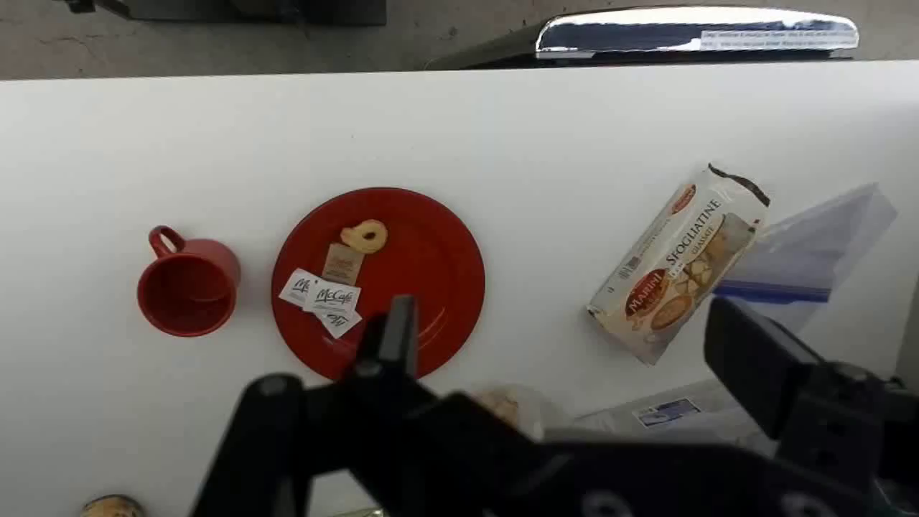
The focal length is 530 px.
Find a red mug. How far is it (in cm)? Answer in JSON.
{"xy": [189, 281], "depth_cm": 58.3}
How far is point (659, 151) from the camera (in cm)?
68.5
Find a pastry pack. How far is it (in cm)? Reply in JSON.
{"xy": [697, 238], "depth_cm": 65.2}
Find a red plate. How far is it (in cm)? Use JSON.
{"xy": [428, 266], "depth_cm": 66.3}
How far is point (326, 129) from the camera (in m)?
0.592
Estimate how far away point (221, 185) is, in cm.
58.5
